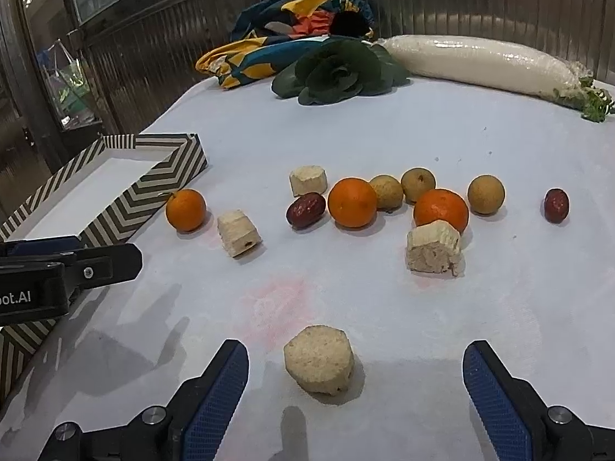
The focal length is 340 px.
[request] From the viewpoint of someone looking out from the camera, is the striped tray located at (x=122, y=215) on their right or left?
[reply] Left
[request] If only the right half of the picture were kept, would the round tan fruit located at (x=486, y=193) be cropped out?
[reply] No
